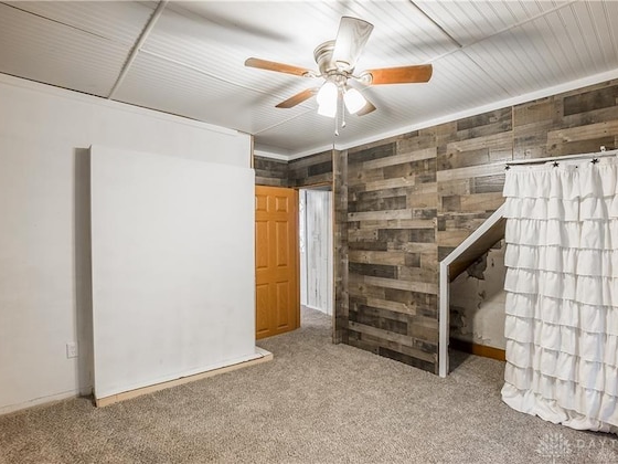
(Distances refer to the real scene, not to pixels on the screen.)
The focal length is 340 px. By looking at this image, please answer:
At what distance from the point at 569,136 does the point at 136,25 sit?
2.88m

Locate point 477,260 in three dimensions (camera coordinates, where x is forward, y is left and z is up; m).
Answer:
(3.74, -1.87, -0.31)

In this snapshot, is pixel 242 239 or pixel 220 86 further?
pixel 242 239

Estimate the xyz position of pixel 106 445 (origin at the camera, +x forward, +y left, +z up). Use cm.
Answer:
(212, 126, -133)

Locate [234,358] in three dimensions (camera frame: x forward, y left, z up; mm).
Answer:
(3436, 754, -1280)

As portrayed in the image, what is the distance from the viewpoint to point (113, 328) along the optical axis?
8.98ft

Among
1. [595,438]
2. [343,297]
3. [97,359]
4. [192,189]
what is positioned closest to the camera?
[595,438]

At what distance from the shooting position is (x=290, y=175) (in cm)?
468

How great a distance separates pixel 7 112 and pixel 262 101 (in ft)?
5.95

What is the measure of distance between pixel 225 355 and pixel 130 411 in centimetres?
100

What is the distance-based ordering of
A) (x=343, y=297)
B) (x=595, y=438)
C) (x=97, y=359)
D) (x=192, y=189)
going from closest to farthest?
(x=595, y=438)
(x=97, y=359)
(x=192, y=189)
(x=343, y=297)

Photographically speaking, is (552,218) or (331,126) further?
(331,126)

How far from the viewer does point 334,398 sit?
2.71m

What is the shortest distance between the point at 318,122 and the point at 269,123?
49 centimetres

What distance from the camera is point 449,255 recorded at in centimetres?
303

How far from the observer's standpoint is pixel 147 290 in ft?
9.54

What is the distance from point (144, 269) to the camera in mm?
2888

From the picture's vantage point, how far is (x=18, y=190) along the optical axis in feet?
8.12

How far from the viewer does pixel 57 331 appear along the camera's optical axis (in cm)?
264

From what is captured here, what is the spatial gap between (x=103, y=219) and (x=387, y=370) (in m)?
2.83

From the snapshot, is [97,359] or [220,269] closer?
[97,359]

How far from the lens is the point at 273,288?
448cm

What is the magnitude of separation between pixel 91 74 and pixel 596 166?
3.49 meters
